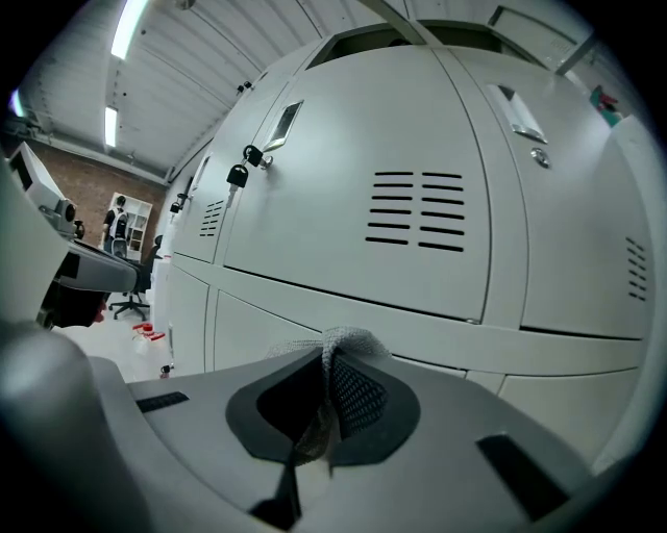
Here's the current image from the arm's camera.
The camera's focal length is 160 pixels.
| estimated depth of the door seen at column 396, row 220 (centimetres) | 10 |
| estimated depth of point column 318, row 222 (centimetres) | 13 |
| estimated depth of point column 461, row 156 (centimetres) | 9 |
| estimated depth of point column 431, row 255 (centimetres) | 9 |
| estimated depth of point column 288, row 227 (centimetres) | 14 |
| estimated depth of point column 377, row 277 (centimetres) | 10 |
| true distance point column 349, row 144 to the door seen at column 396, row 220 (centimetres) | 9 |
| distance camera to point column 277, row 195 (centimetres) | 16 |
